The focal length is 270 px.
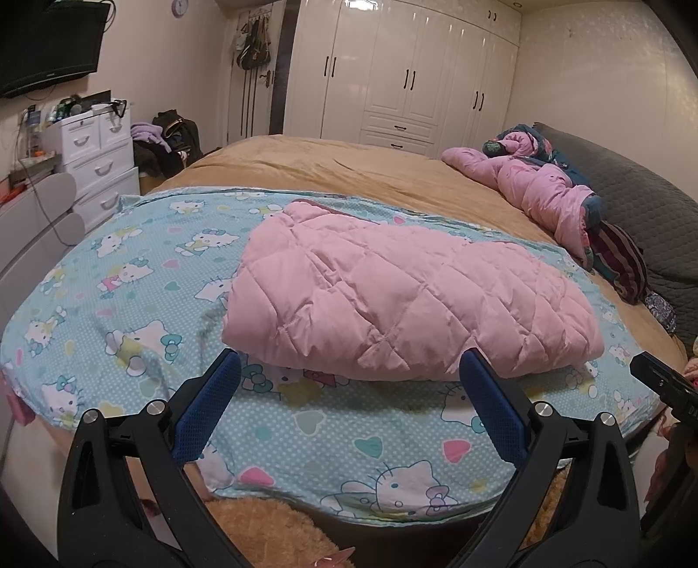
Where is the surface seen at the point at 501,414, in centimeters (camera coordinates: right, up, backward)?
(5.3, -4.7, -7.3)

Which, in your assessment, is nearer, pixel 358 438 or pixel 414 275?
pixel 358 438

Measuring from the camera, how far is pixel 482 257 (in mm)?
357

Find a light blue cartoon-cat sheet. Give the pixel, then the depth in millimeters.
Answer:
(130, 306), 296 millimeters

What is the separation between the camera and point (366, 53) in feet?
6.326

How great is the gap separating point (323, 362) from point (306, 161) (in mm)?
1007

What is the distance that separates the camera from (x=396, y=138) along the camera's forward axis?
248.7 cm

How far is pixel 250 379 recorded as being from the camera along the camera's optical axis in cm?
26.3

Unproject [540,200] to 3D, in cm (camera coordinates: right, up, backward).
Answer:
(83.5, 33.9, -91.9)

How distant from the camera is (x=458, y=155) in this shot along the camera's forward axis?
155.1 centimetres

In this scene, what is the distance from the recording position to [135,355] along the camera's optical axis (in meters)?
0.223

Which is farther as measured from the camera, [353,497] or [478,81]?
[478,81]

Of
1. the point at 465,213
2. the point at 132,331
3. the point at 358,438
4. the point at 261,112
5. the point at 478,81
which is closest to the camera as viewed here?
the point at 358,438

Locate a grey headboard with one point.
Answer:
(645, 205)

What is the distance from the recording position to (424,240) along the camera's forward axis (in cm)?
36.8

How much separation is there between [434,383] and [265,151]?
4.061 feet

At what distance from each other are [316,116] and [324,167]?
177.3 centimetres

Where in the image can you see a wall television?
(47,44)

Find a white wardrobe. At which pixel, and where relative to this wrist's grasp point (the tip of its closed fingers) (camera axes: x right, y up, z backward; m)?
(415,74), offset (0.662, 2.071, -1.920)

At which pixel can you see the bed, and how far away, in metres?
(331, 174), 0.924 metres

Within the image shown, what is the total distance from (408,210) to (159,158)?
1521 millimetres

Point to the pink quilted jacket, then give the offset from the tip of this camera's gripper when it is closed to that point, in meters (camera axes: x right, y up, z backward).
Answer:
[405, 297], offset (0.058, 0.015, -0.139)

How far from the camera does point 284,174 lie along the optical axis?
2.857ft
